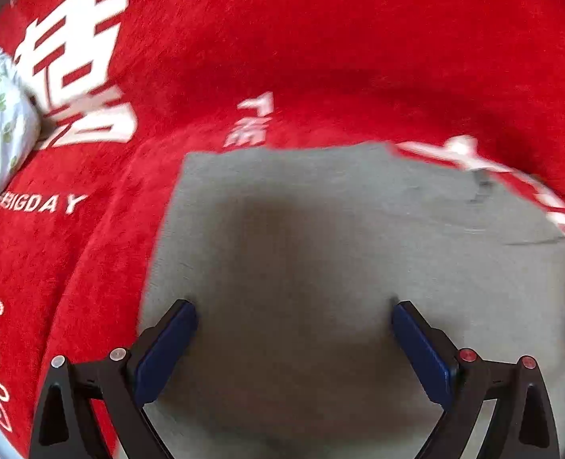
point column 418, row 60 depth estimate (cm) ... 15
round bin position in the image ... no round bin in view
